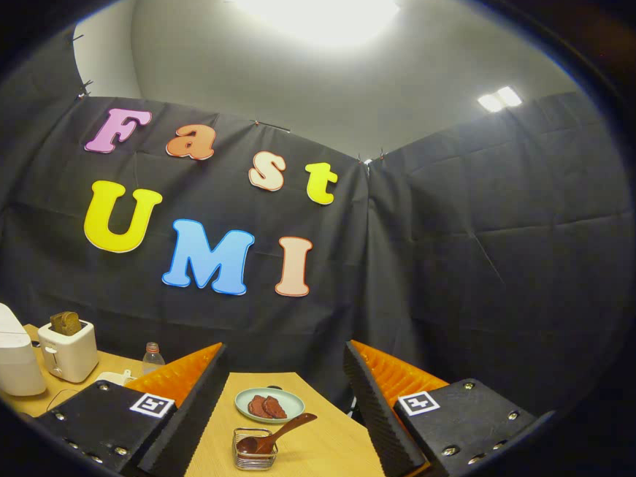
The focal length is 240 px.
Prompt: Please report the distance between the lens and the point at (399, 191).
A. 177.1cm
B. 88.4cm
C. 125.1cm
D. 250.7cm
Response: C.

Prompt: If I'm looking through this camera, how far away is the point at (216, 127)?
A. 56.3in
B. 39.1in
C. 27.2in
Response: B.

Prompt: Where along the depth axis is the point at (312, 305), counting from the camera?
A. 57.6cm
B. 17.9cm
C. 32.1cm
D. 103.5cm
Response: D.

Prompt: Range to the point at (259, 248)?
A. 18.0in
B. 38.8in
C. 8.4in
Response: B.

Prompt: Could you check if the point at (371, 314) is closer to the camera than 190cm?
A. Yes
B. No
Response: A.

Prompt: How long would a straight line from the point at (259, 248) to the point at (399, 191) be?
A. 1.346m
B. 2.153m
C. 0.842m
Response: C.

